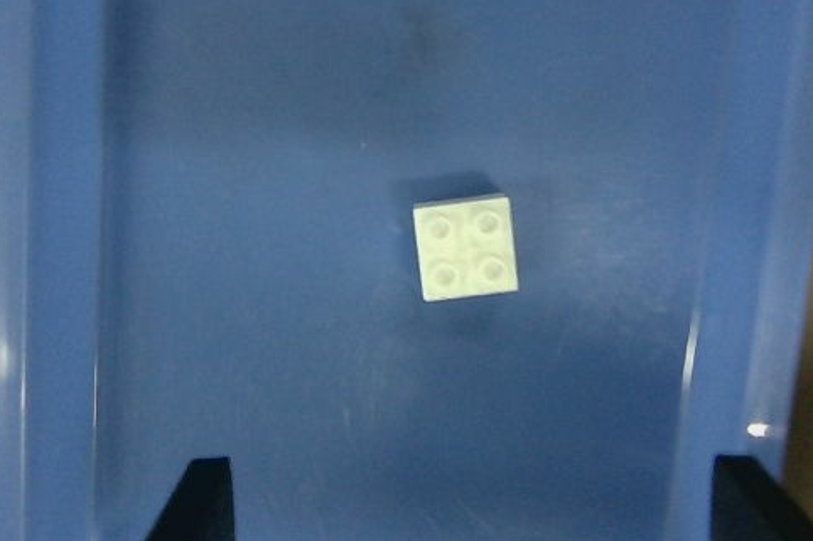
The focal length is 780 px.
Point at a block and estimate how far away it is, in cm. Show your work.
Location: (464, 235)
Endpoints: (460, 200), (471, 295)
Apparent span = √((471 - 460)² + (295 - 200)²) = 96 px
Real span ≈ 3.2 cm
Distance = focal length × real span / apparent span = 780 × 3.2 / 96 = 26.0 cm
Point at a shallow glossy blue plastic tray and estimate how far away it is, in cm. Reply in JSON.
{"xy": [302, 7], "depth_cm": 27.1}
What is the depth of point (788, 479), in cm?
28.5
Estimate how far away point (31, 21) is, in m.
0.246
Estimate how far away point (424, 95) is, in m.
0.273
